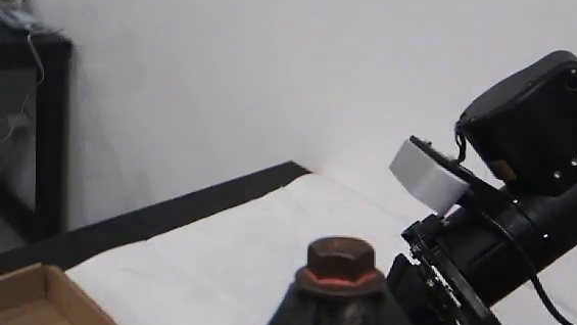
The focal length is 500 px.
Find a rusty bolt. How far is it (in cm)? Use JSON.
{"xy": [345, 259], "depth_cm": 10.5}
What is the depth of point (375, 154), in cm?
83.9
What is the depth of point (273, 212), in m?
0.800
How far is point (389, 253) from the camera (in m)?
0.748
